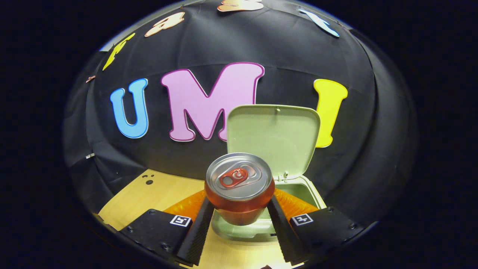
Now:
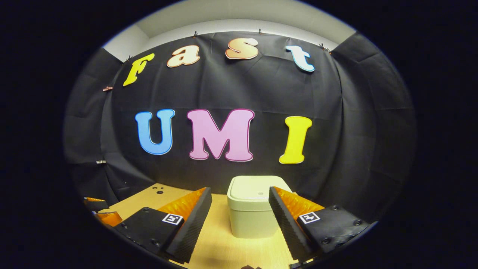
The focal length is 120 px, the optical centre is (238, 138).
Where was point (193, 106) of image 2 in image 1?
[170, 68]
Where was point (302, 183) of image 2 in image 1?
[323, 172]
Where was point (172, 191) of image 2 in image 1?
[162, 179]
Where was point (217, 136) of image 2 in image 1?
[204, 105]
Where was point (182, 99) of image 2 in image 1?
[157, 64]
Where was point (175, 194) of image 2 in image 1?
[165, 183]
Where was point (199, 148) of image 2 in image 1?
[181, 124]
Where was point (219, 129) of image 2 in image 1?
[208, 94]
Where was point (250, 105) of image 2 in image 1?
[257, 57]
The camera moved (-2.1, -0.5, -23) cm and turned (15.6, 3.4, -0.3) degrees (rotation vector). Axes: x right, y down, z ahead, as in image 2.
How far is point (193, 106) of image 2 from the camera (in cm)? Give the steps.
Same point in image 1: (170, 68)
Lens distortion: too large to triangulate
Depth by eye ≈ 57.6 cm
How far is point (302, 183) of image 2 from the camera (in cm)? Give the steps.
Same point in image 1: (323, 172)
Lens distortion: too large to triangulate
Depth by eye ≈ 66.8 cm
